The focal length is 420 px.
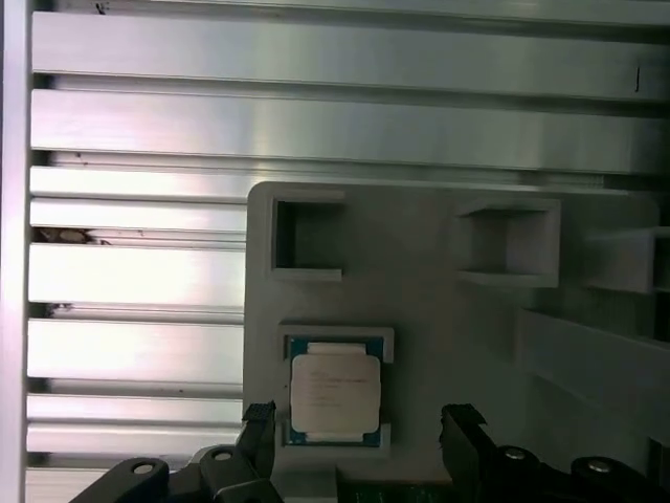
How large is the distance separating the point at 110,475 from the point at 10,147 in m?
0.200

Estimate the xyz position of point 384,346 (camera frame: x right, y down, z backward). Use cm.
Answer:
(2.4, 4.4, -20.2)

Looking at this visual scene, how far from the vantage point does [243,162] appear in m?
0.218

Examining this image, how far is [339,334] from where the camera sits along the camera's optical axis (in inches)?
7.93

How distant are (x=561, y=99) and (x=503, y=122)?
3.5 centimetres

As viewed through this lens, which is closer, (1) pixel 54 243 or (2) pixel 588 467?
(2) pixel 588 467

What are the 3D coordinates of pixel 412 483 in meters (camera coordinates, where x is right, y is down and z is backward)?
(0.041, 0.120, -0.217)

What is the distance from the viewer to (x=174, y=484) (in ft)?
0.311

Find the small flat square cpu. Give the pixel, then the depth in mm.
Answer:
(335, 392), 199 mm

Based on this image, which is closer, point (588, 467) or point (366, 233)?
point (588, 467)

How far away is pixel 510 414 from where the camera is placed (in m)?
0.218

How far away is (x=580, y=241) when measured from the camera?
8.53 inches

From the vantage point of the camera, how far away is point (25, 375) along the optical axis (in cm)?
21.7

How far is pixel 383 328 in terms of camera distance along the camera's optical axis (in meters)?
0.202

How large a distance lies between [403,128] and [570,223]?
101mm

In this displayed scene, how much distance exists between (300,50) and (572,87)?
5.77 inches

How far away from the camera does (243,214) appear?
218 mm
